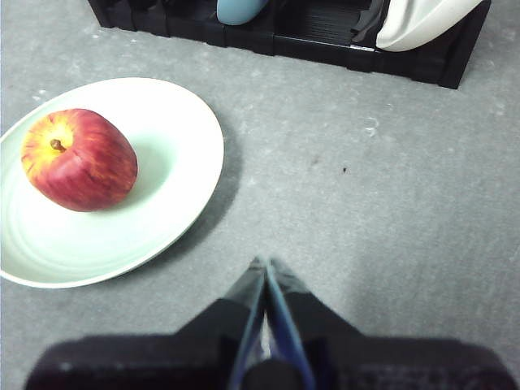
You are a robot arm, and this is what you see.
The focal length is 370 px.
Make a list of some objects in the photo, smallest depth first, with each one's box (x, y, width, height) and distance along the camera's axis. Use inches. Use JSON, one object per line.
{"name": "red apple", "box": [21, 109, 116, 102], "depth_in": 9.4}
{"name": "white plastic object", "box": [376, 0, 106, 52], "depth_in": 10.8}
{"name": "light green plate", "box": [0, 78, 223, 210], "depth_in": 12.6}
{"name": "black plastic rack", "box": [89, 0, 402, 89], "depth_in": 14.8}

